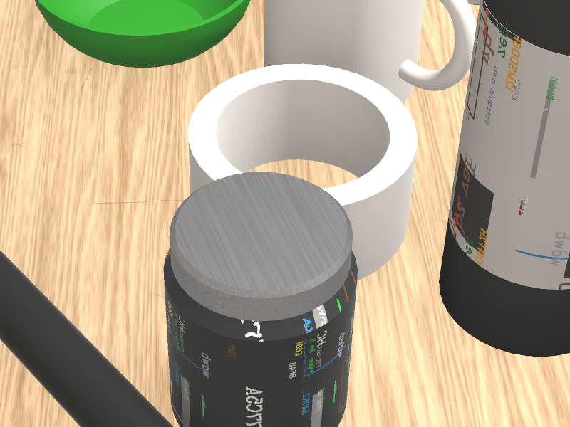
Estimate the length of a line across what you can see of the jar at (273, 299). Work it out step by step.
True span ~ 6.7 cm
Edges: (165, 299), (355, 299)
Apparent span = 355 - 165 = 190 px
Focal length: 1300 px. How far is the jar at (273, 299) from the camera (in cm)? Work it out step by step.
Distance = focal length * true span / apparent span = 1300 * 6.7 / 190 = 45.8 cm
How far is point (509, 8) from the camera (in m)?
0.444
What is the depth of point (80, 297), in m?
0.557
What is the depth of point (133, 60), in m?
0.647
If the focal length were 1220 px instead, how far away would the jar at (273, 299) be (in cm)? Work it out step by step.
Distance = focal length * true span / apparent span = 1220 * 6.7 / 190 = 43.0 cm
